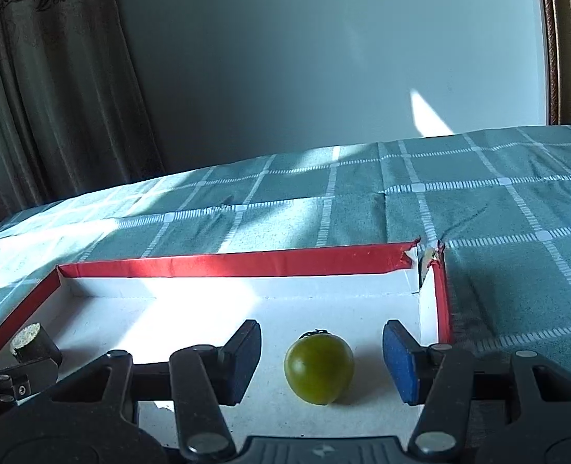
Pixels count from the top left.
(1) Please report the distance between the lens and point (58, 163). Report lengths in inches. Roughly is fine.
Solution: Approx. 37 inches
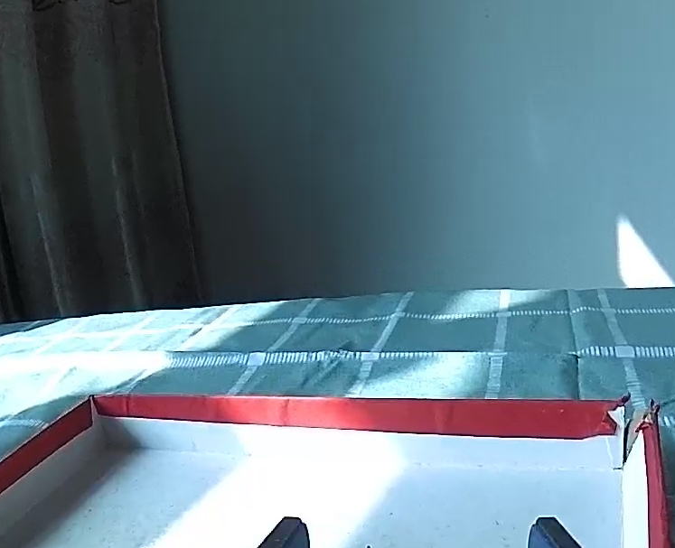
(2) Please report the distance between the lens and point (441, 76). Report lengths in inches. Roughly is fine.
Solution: Approx. 43 inches
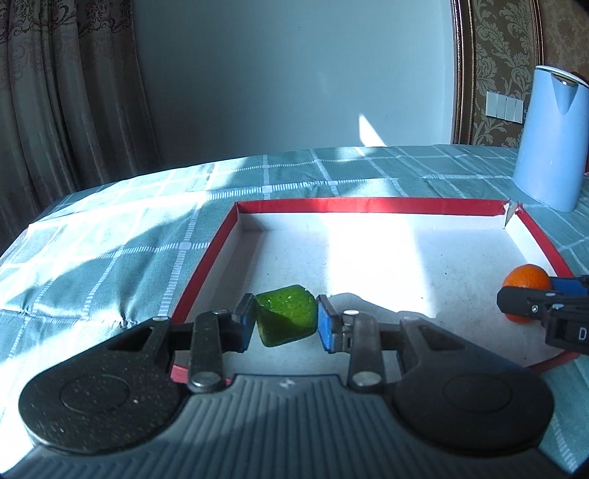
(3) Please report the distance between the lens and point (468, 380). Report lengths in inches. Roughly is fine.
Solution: Approx. 2 inches
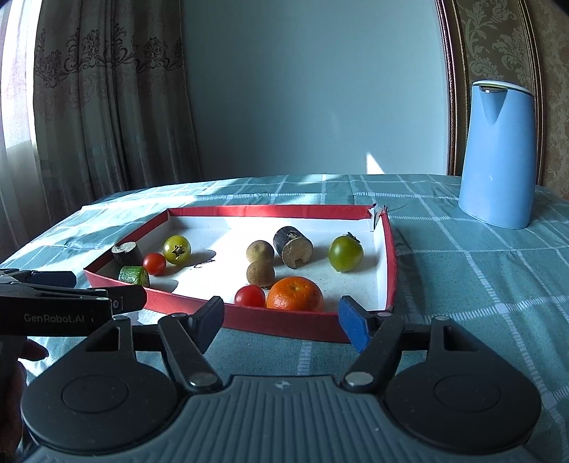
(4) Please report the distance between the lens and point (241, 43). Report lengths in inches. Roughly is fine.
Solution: Approx. 39 inches
